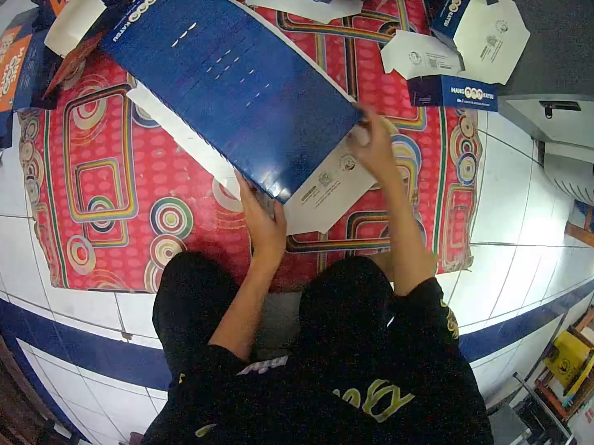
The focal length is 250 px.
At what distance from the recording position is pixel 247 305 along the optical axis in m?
0.37

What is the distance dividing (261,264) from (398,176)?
25.2 centimetres

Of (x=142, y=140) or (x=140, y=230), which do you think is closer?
(x=142, y=140)

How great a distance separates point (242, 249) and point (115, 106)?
39.1 centimetres

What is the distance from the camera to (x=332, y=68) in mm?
411

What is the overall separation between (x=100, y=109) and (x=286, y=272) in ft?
1.69

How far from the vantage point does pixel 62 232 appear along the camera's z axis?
15.59 inches

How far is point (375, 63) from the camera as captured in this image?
41.5 centimetres

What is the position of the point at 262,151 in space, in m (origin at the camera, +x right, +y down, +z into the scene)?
(-0.044, -0.094, 0.323)

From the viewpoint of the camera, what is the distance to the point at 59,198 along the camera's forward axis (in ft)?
1.24

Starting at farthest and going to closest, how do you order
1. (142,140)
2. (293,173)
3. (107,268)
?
(107,268), (142,140), (293,173)

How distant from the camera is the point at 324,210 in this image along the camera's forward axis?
1.583 ft

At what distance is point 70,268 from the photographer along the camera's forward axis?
40.5 centimetres

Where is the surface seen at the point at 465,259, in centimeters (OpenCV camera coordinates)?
(43.7, 9.3, 54.4)

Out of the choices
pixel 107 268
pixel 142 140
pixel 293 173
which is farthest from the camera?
pixel 107 268

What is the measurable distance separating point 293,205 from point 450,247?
15.95 inches

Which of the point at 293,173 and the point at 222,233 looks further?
the point at 222,233

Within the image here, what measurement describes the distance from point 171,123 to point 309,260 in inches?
14.74

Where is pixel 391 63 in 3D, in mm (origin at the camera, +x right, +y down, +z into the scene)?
(195, -321, 412)

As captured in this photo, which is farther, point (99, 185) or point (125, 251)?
point (125, 251)

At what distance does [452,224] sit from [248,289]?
49.4 centimetres

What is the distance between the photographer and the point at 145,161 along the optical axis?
0.40m

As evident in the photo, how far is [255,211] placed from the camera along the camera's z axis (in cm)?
39.1
